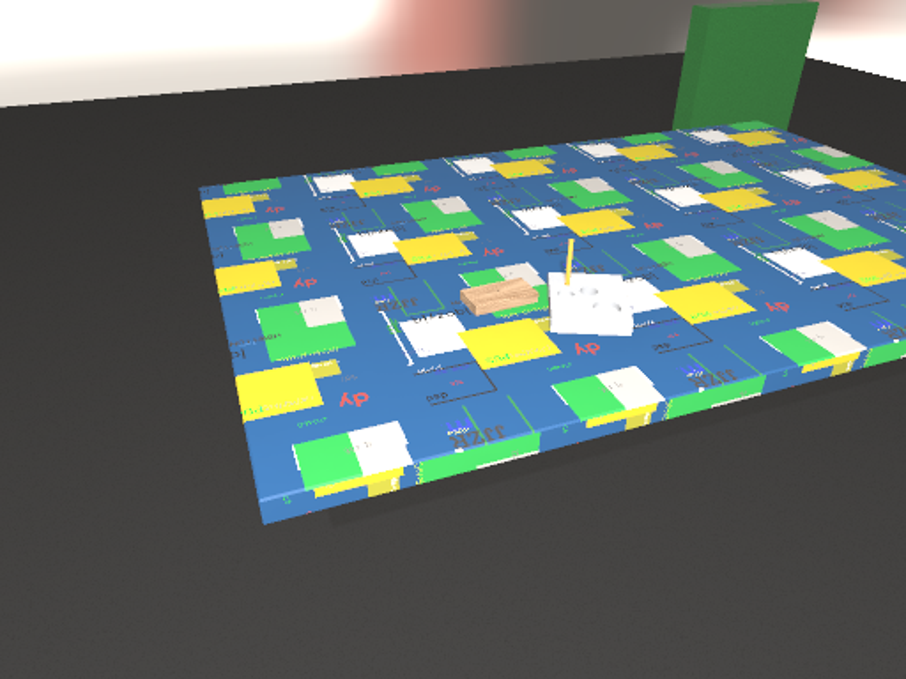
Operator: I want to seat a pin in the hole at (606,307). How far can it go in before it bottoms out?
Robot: ~0.7 centimetres.
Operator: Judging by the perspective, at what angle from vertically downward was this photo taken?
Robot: ~57 deg.
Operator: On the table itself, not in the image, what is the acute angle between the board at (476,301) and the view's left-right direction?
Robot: ~24 deg.
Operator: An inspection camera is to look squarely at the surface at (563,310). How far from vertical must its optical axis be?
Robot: ~1 deg.
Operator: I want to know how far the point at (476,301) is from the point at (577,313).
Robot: ~12.0 centimetres.
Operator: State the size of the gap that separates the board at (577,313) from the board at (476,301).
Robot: ~1.2 centimetres.
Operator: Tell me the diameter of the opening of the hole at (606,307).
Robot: ~3.2 centimetres.
